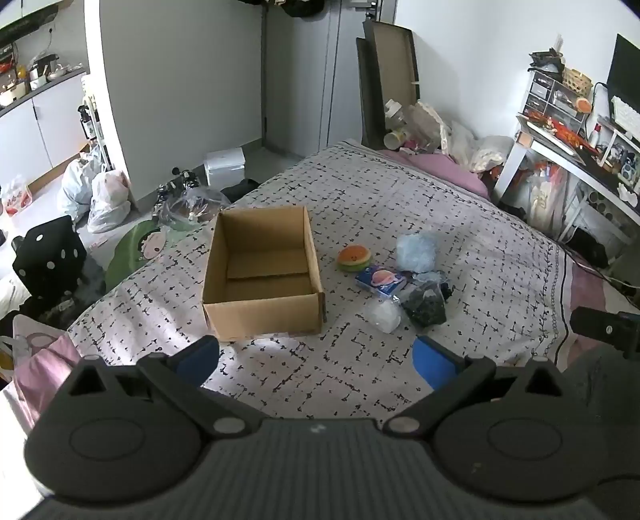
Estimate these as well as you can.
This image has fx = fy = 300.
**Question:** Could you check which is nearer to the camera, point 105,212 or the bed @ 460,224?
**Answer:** The bed @ 460,224 is the nearer one.

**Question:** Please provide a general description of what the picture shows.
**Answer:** The picture shows a cluttered room viewed from above a black gripper, with several small items lying on a patterned fabric surface and a desk standing to the right.

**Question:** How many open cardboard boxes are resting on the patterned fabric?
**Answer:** One box

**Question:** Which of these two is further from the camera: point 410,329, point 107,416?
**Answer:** I think point 410,329.

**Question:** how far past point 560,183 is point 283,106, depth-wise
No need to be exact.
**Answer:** Approximately 79 cm.

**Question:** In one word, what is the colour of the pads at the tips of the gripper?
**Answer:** Blue

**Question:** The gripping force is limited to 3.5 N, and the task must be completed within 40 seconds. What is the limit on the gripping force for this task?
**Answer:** 3.5 N

